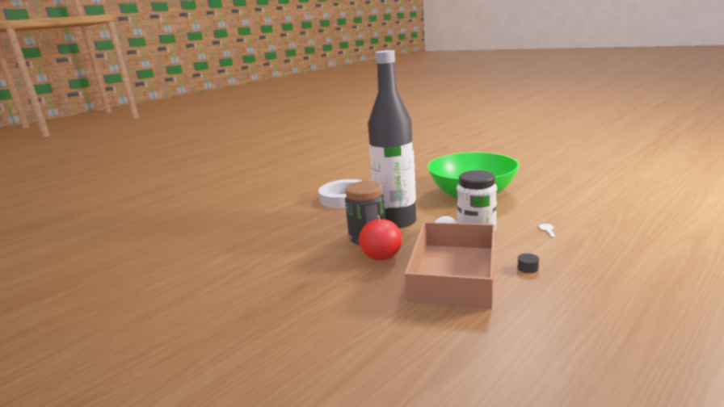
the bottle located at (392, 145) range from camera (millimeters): 785
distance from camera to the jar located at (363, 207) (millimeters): 756
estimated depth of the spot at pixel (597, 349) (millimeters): 512
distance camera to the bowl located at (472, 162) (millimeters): 1023
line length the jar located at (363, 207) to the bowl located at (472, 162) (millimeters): 369
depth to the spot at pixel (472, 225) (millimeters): 731
